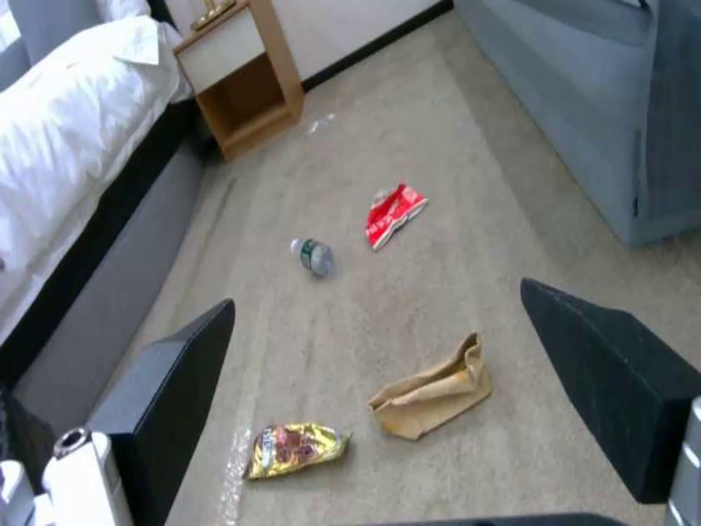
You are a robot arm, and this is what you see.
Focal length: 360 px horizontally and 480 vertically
The range from the camera to point 302,77 is one hundred ninety-one centimetres.
In camera coordinates, point 456,478 has a depth of forty-nine centimetres.
The z-distance from the camera to point 640,107 is forty-four centimetres.
distance from point 302,77 to point 456,478 is roughly one hundred seventy-five centimetres
Taking depth into account, point 640,107 and point 271,47 are one hundred forty-eight centimetres apart.
